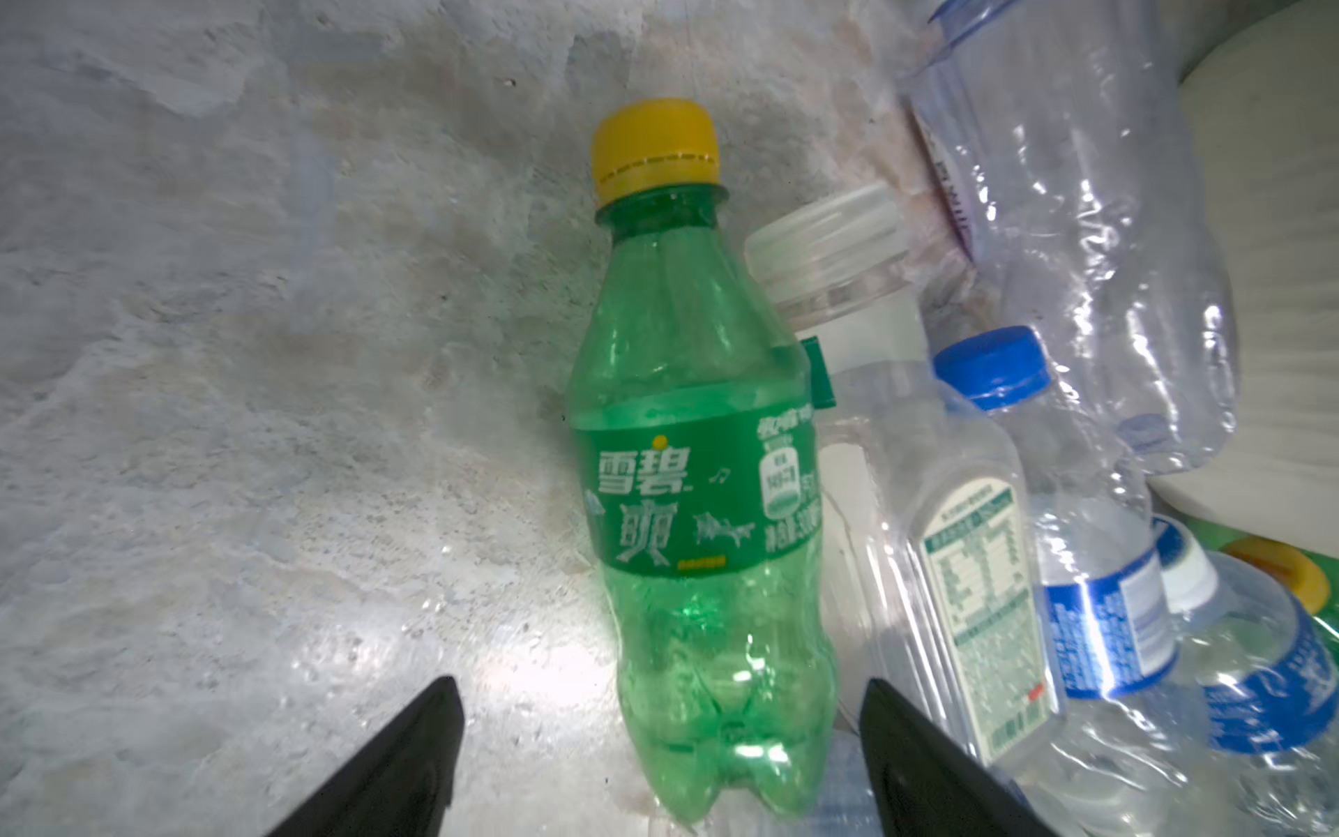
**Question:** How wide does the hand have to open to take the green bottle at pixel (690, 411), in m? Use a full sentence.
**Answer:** Edge to edge, the green bottle at pixel (690, 411) spans 0.053 metres.

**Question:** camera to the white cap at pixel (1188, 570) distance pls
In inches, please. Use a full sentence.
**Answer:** Looking through the camera, the white cap at pixel (1188, 570) is about 6.7 inches away.

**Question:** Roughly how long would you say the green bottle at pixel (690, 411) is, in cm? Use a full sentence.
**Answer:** A ruler laid along the green bottle at pixel (690, 411) would read about 14.9 centimetres.

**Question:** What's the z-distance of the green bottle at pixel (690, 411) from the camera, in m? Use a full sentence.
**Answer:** The z-distance from the camera to the green bottle at pixel (690, 411) is 0.094 metres.

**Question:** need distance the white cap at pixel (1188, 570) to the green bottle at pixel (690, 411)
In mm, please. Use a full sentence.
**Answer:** The actual distance between the white cap at pixel (1188, 570) and the green bottle at pixel (690, 411) is close to 206 millimetres.

